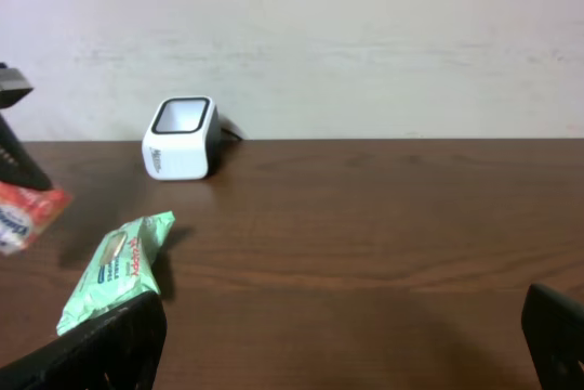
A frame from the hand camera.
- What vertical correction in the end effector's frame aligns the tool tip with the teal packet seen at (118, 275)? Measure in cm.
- Go 11.4 cm down.
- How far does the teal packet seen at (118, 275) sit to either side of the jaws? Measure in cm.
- Around 18.6 cm to the left.
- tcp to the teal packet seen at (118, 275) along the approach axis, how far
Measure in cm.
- I'd say 16.6 cm.
